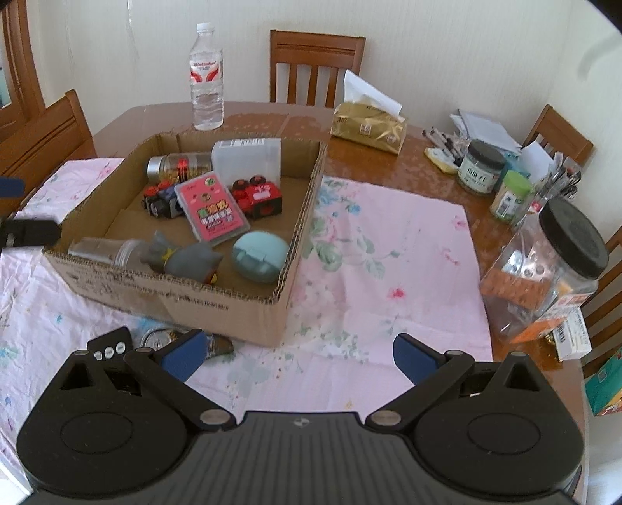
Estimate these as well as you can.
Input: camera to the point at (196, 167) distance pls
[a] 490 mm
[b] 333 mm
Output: b
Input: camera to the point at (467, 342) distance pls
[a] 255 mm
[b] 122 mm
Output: a
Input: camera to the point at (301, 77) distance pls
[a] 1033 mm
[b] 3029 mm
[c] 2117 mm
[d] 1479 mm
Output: a
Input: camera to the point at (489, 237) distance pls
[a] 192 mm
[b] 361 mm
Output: b
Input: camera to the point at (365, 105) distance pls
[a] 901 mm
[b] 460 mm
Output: b
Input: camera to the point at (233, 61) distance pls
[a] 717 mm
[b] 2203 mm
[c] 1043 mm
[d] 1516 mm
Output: c
